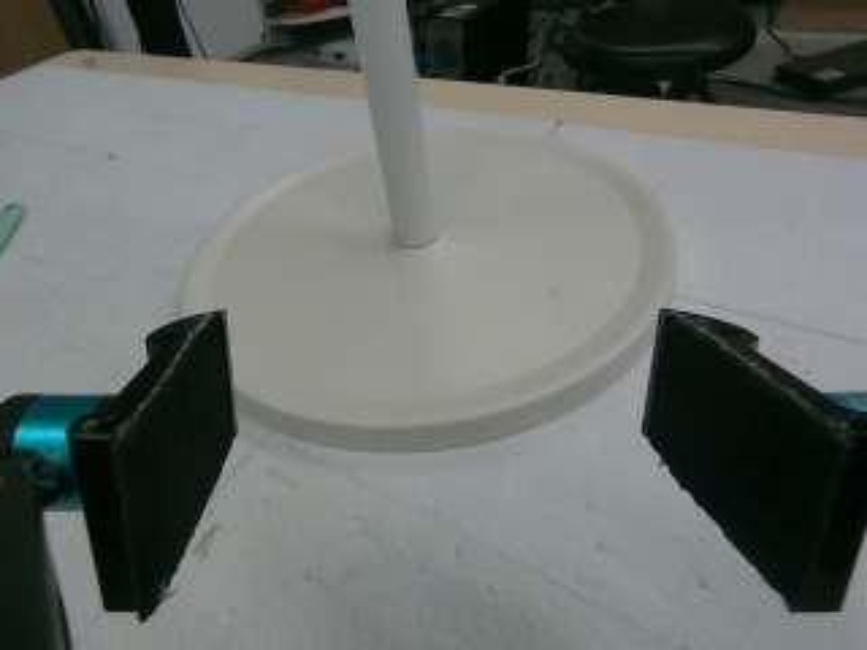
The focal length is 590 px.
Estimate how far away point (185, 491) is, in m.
0.082
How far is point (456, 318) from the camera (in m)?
0.206
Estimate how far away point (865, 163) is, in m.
0.261
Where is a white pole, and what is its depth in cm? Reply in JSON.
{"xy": [415, 223], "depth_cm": 24.3}
